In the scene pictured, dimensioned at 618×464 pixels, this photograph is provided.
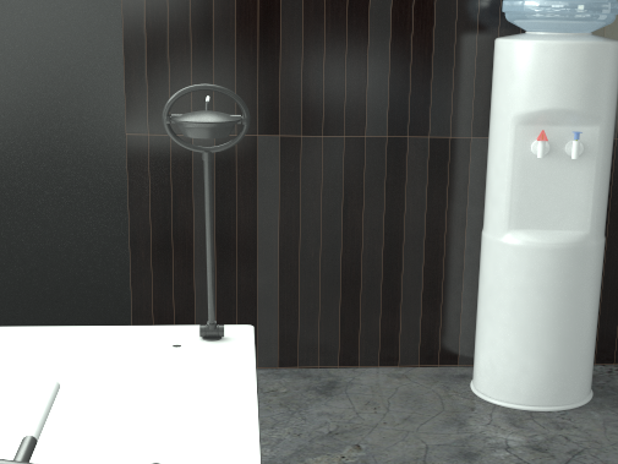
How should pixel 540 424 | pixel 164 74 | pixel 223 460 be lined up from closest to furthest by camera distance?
pixel 223 460, pixel 540 424, pixel 164 74

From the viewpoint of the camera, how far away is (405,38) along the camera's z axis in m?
3.83

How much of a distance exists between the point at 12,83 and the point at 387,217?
140 cm

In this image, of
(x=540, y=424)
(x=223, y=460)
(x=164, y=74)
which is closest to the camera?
(x=223, y=460)

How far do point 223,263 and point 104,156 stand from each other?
57cm

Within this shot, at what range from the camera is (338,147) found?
389cm

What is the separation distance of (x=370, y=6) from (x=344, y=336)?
121 cm

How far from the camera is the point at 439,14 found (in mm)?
3817

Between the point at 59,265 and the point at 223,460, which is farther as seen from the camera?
the point at 59,265

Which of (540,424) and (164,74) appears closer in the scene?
(540,424)

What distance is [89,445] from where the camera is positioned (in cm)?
171

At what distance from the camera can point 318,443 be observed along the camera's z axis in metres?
3.39

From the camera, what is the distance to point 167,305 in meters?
4.00

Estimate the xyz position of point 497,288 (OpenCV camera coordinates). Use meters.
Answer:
(0.64, 0.19, 3.65)

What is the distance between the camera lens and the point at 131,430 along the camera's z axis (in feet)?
5.81

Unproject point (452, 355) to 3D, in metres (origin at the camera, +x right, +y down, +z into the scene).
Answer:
(0.55, 0.47, 4.13)

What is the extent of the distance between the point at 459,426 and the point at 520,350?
0.34m

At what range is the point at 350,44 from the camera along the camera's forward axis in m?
3.82

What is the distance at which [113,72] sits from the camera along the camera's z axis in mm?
3805

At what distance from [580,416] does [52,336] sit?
2036 millimetres

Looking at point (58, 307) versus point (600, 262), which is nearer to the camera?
point (600, 262)

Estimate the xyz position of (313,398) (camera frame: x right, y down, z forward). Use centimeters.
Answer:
(2, 58, 379)

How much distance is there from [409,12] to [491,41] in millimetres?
310
